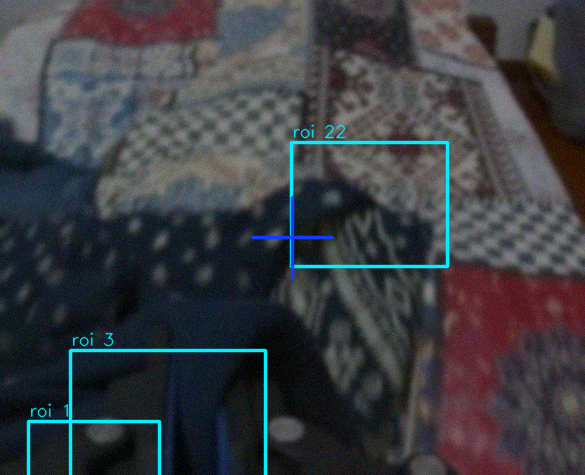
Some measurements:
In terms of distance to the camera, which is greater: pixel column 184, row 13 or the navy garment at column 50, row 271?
Pixel column 184, row 13.

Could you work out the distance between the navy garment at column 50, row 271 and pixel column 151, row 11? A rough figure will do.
506 mm.

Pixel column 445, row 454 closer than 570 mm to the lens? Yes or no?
Yes.

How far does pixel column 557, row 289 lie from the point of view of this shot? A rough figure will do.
302 mm.

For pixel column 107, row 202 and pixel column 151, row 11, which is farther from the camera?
Pixel column 151, row 11.

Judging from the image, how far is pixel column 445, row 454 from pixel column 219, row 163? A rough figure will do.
293 mm.

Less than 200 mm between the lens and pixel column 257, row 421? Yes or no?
Yes.

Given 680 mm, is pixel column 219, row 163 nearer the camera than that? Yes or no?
Yes.

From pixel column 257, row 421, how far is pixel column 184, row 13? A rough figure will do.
670 mm.

